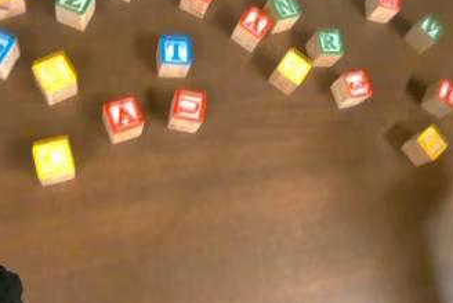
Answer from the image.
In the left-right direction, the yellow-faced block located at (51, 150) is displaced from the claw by 16.5 cm left.
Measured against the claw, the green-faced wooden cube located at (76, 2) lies left.
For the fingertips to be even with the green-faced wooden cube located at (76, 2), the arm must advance 38.1 cm.
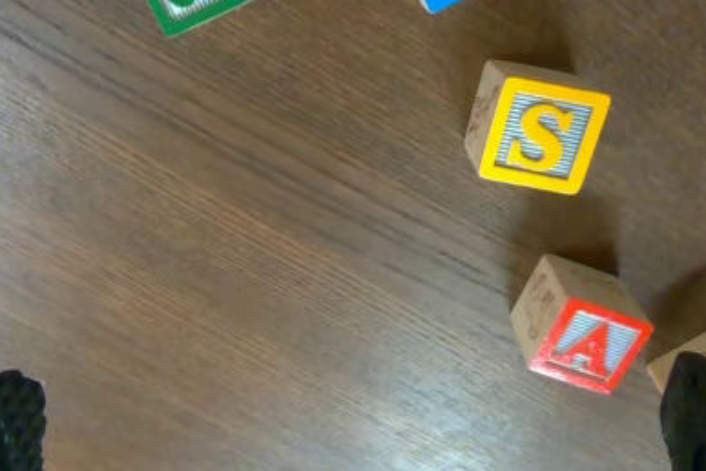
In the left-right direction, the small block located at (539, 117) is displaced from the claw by 5.7 cm right.
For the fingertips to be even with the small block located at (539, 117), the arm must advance 8.6 cm.
